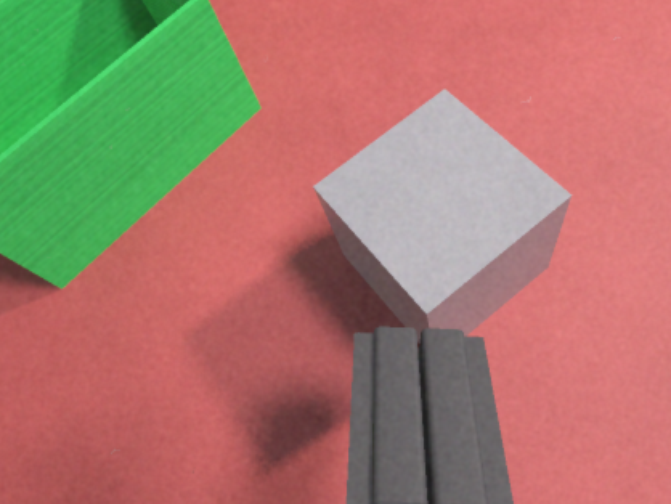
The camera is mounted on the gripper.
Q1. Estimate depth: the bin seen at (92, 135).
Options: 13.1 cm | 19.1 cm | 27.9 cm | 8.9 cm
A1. 19.1 cm

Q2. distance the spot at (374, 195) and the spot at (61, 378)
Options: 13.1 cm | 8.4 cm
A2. 13.1 cm

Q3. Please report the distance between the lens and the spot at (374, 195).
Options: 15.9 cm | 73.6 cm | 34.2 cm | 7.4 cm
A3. 15.9 cm

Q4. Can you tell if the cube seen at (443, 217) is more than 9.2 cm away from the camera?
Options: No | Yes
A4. Yes

